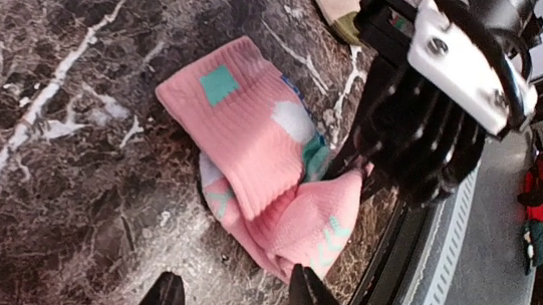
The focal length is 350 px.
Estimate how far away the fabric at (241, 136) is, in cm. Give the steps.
Actual size ≈ 12.4 cm
Opposite edges: (184, 67), (338, 253)
Size in pixels = √((338 - 184)² + (253 - 67)²) = 241 px
Depth = focal length · actual size / size in pixels = 350 · 12.4 / 241 = 18.0 cm
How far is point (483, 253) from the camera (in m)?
0.311
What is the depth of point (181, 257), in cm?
15.8
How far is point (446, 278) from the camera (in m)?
0.258
